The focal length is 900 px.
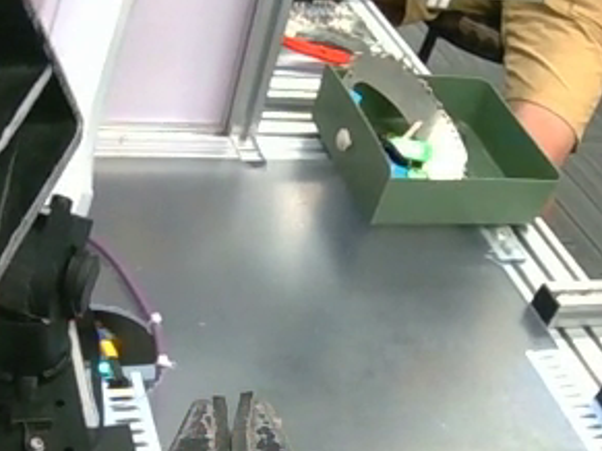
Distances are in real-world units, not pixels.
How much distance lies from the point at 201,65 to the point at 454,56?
1179 mm

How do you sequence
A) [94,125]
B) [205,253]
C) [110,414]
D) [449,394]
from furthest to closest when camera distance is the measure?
[205,253], [449,394], [110,414], [94,125]

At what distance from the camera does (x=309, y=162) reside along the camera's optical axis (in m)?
0.929

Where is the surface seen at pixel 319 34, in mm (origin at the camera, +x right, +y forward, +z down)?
(21, 1144, -237)

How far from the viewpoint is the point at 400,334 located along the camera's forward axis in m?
0.751

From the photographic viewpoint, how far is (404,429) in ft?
2.183

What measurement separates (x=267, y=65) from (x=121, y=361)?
0.363 metres

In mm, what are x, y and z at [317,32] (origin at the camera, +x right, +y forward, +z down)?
(18, 1142, -239)

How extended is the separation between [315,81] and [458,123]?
0.169 m

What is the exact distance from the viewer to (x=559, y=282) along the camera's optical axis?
823 millimetres

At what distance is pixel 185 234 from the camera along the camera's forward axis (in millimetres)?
782

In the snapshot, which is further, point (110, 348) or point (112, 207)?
point (112, 207)

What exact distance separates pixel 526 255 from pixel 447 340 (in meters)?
0.178

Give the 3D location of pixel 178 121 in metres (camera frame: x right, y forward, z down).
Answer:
(-0.124, 0.908, -0.104)

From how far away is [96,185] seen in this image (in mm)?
805

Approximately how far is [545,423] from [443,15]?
1.126 meters

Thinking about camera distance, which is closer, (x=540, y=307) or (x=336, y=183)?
(x=540, y=307)

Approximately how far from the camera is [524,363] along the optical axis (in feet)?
2.507

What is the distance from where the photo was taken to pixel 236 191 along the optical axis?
33.69 inches

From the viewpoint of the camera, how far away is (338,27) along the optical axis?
1.174 m

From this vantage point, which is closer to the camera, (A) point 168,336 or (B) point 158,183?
(A) point 168,336

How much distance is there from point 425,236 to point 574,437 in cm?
24.7

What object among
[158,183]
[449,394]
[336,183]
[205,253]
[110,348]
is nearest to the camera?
[110,348]
